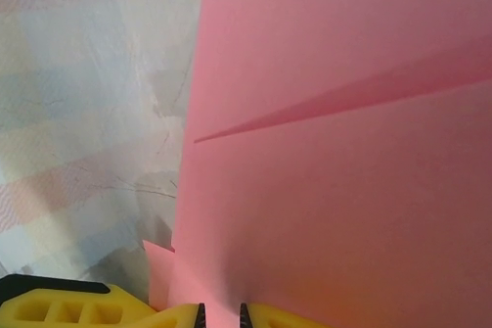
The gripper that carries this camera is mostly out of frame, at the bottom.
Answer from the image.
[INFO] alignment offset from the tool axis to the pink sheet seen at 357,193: Right by 2.0 cm; up by 4.4 cm
